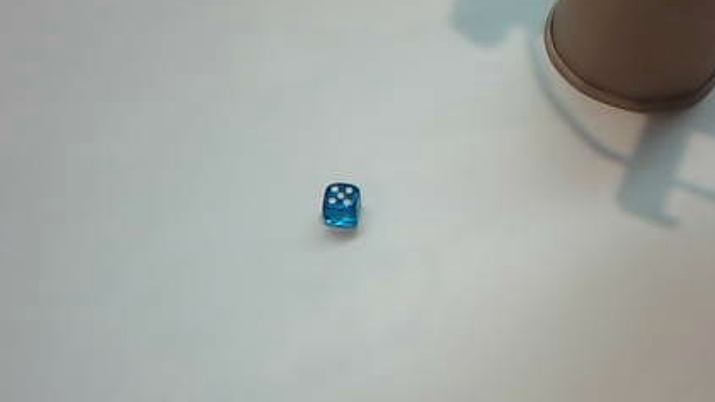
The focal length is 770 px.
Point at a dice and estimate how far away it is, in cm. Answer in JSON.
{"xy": [343, 195], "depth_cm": 25.9}
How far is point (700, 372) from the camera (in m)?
0.242
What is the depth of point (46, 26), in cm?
31.3
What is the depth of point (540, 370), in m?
0.240
